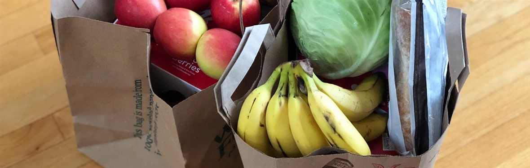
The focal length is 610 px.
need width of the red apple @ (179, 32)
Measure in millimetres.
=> 78 millimetres
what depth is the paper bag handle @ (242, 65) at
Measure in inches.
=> 31.0 inches
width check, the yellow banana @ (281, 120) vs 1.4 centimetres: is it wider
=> yes
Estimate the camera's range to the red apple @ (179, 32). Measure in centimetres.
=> 89.7 centimetres
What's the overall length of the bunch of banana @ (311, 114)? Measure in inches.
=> 7.3 inches
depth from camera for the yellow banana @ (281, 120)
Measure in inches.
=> 30.0 inches
